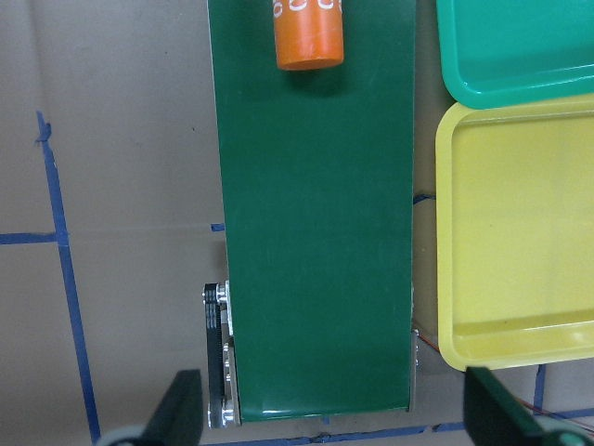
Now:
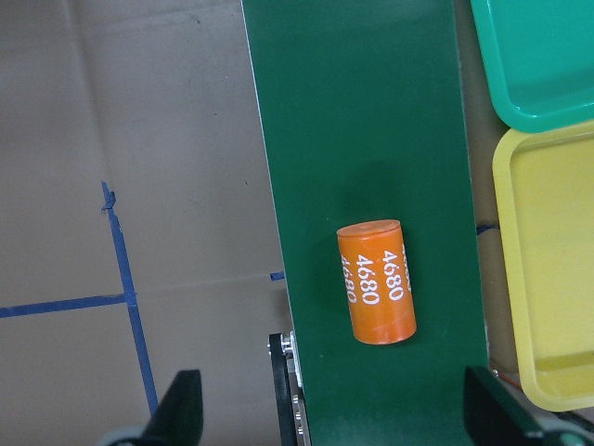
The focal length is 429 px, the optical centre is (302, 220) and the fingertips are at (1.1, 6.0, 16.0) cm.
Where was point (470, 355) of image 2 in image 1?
[395, 316]
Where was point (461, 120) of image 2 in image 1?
[411, 87]
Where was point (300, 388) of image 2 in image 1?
[231, 336]
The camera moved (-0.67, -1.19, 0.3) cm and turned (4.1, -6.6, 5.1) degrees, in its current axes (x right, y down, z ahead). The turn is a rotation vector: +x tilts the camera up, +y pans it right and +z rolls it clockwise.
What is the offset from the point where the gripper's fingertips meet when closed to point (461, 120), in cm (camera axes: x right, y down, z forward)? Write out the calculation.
Match in image 1: (411, 87)
Lens distortion: small
Without the rotation = (411, 87) rotated by (-4.1, 6.6, -5.1) degrees = (451, 105)
Parallax in y = 105 − 120 = -15 px
Pixels from centre = 105 − 220 = -115 px
Depth = (focal length × move down − pixels from centre × move ahead) / parallax = (429 × (-1.19) − (-115) × 0.3) / (-15) = (-510.51 − (-34.5)) / (-15) = -476.01 / (-15) = 31.7 cm
Right of the camera = (x − centre x) × depth / focal length = (461 − 302) × 31.7 / 429 = 11.7 cm
Down from the camera = (y − centre y) × depth / focal length = (120 − 220) × 31.7 / 429 = -7.4 cm
From the fingertips = (right, down, depth) − fingertips = (11.7, -7.4, 31.7) − (1.1, 6.0, 16.0) = (10.6, -13.4, 15.7) cm
Would the fingertips close on that exact spot? no
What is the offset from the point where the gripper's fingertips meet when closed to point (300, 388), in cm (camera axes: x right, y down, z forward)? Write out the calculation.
Match in image 1: (231, 336)
Lens distortion: small
Without the rotation = (231, 336) rotated by (-4.1, 6.6, -5.1) degrees = (292, 372)
Parallax in y = 372 − 388 = -16 px
Pixels from centre = 372 − 220 = 152 px
Depth = (focal length × move down − pixels from centre × move ahead) / parallax = (429 × (-1.19) − 152 × 0.3) / (-16) = (-510.51 − 45.6) / (-16) = -556.11 / (-16) = 34.8 cm
Right of the camera = (x − centre x) × depth / focal length = (300 − 302) × 34.8 / 429 = -0.2 cm
Down from the camera = (y − centre y) × depth / focal length = (388 − 220) × 34.8 / 429 = 13.6 cm
From the fingertips = (right, down, depth) − fingertips = (-0.2, 13.6, 34.8) − (1.1, 6.0, 16.0) = (-1.3, 7.6, 18.8) cm
Would the fingertips close on that exact spot? no
